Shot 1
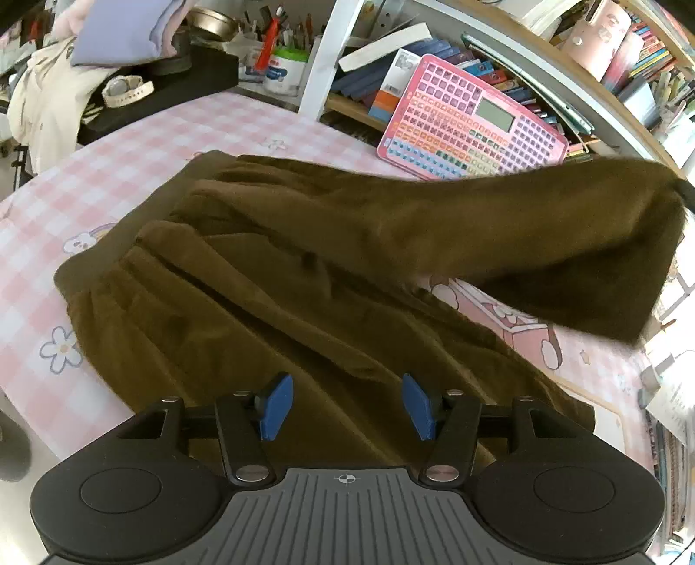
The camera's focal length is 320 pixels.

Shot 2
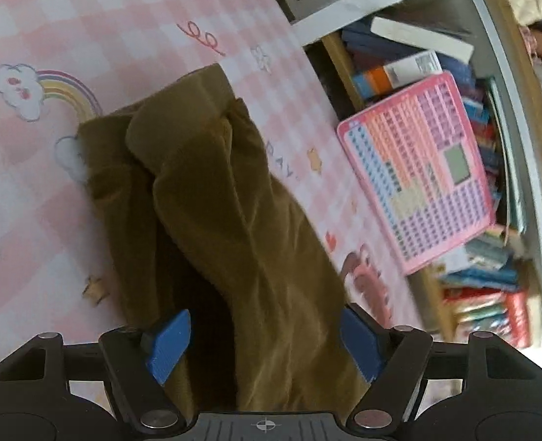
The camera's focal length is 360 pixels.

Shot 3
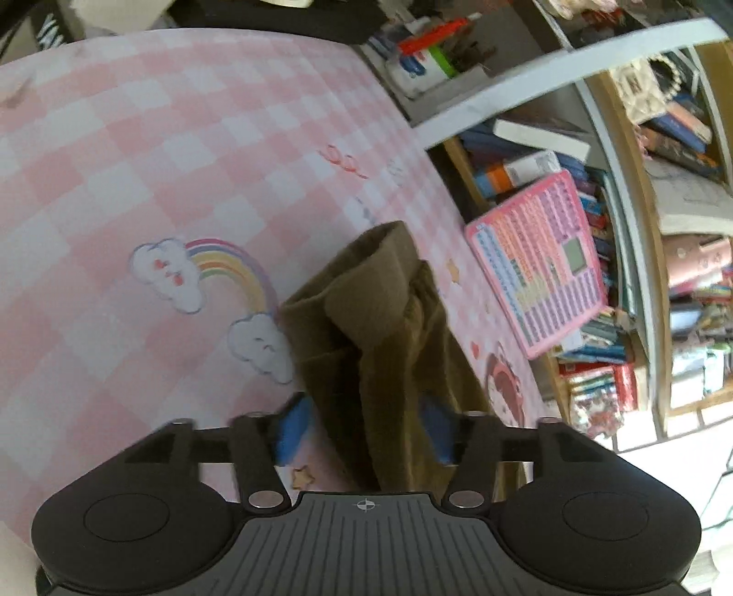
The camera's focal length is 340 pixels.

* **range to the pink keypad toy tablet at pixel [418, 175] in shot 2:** 56.2 centimeters
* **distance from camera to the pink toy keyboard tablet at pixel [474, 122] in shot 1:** 45.9 centimeters
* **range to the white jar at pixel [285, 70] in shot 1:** 51.9 centimeters
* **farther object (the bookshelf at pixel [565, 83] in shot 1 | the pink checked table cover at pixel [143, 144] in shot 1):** The bookshelf
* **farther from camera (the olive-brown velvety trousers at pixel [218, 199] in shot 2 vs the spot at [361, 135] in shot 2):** The spot at [361, 135] in shot 2
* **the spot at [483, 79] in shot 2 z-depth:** 51.4 centimeters
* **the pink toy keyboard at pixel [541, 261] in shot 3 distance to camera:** 52.5 centimeters
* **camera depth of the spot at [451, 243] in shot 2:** 62.2 centimeters
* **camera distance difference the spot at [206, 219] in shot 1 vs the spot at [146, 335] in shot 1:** 6.7 centimeters
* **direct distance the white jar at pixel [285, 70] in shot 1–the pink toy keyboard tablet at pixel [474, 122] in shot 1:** 37.6 centimeters
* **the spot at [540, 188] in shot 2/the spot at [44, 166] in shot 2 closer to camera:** The spot at [44, 166] in shot 2
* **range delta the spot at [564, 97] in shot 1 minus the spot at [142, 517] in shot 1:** 41.7 centimeters
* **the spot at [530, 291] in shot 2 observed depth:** 67.6 centimeters
